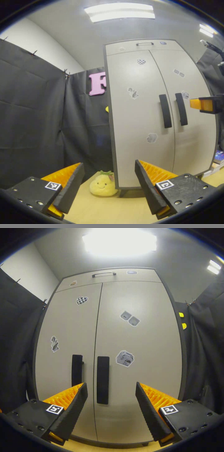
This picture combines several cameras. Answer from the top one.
Q1. Depth to the spot at 72,113, please. Use inches. Roughly is fine.
A1. 41 inches

Q2. Give me the depth of the spot at 64,149. Use inches. Roughly is fine.
A2. 37 inches

Q3. Find the depth of the spot at 36,55. Use inches. Roughly is fine.
A3. 28 inches

Q4. Which of the spot at 179,156 and the spot at 137,42 is at the front, depth-wise?
A4. The spot at 179,156

Q5. Give me the range from the camera to the spot at 159,118. Use inches. Roughly is fine.
A5. 15 inches

Q6. For this image, determine the depth of the spot at 131,145. Use inches. Roughly is fine.
A6. 16 inches

